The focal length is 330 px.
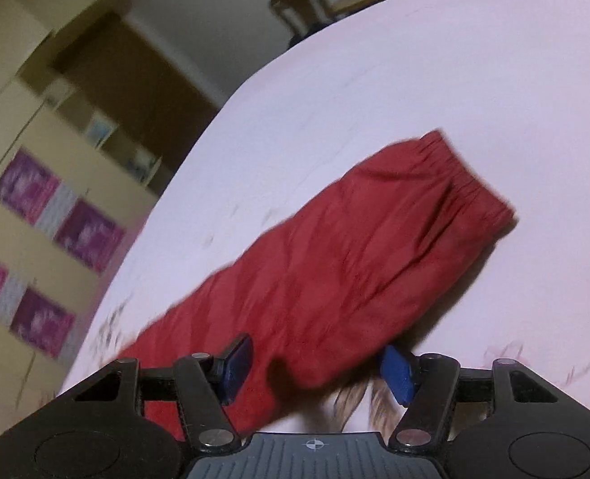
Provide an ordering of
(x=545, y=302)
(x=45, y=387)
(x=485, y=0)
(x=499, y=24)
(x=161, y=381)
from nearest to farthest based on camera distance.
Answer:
(x=161, y=381)
(x=545, y=302)
(x=499, y=24)
(x=485, y=0)
(x=45, y=387)

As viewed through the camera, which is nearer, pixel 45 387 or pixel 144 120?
pixel 45 387

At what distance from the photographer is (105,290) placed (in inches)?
62.62

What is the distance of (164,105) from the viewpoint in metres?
2.643

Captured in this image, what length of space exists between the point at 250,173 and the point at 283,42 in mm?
2172

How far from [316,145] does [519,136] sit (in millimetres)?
175

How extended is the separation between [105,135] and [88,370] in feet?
8.241

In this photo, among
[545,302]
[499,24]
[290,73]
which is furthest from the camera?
[290,73]

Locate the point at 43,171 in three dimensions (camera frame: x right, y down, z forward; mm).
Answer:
(-1683, -480, 1767)

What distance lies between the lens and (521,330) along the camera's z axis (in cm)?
10.4

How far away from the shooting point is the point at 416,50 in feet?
0.919

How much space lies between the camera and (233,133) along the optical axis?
1.628ft

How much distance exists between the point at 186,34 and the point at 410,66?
2.809 meters

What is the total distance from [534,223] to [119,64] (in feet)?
10.191

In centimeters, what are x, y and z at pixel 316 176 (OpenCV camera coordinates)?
(1.6, -4.8, 25.8)

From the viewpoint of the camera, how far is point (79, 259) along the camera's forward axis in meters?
1.989

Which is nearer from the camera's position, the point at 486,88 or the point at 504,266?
the point at 504,266

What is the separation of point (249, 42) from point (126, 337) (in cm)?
245.8

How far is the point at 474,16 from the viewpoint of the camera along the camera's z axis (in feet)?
0.840

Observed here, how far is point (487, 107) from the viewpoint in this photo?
0.593 ft

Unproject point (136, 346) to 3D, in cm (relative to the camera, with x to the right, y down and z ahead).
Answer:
(-15.9, 10.3, 29.8)

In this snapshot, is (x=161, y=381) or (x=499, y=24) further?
(x=499, y=24)

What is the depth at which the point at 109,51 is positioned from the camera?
2241mm
